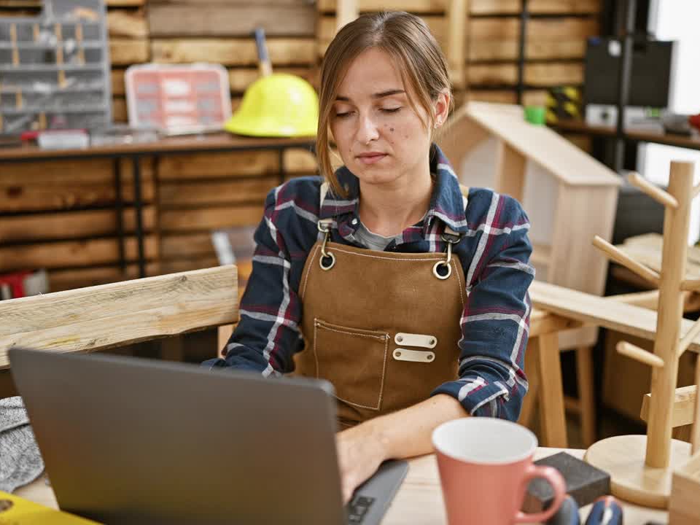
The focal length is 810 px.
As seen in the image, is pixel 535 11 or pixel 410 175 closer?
pixel 410 175

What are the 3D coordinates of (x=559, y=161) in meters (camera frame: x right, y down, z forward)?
(0.69, -0.33, 2.70)

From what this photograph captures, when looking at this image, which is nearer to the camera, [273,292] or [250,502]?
[250,502]

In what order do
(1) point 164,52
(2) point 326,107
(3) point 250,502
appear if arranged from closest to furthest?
1. (3) point 250,502
2. (2) point 326,107
3. (1) point 164,52

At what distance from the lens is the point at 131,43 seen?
391 cm

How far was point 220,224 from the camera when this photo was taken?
4.27 meters

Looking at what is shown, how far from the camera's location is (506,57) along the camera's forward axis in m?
4.22

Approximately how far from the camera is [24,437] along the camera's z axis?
1.11m

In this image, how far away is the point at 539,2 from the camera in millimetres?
4200

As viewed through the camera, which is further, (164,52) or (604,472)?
(164,52)

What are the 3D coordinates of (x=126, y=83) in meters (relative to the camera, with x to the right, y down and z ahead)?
(-1.06, -0.85, 3.83)

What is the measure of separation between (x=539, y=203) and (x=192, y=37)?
2.01 m

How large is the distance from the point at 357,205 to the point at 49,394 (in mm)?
848

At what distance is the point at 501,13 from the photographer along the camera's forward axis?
418 cm

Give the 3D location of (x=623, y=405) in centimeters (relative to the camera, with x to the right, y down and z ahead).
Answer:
(103, 54, 310)

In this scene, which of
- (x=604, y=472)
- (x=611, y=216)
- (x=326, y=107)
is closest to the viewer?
(x=604, y=472)

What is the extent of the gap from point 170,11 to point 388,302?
2942mm

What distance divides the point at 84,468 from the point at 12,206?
11.0 feet

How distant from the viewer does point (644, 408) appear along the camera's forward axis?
1.16 meters

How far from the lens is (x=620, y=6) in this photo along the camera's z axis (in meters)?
3.58

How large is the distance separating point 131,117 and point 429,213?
8.90ft

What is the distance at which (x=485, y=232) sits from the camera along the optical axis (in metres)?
1.46

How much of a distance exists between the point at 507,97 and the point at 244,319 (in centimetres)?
314
